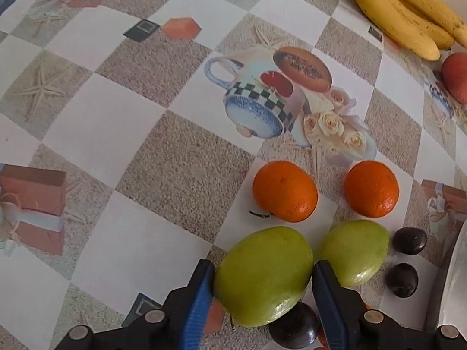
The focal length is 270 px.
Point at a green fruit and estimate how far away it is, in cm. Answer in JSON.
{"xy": [261, 279], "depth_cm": 10.9}
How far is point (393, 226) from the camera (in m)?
0.19
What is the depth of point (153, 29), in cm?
16.5
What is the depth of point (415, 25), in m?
0.24
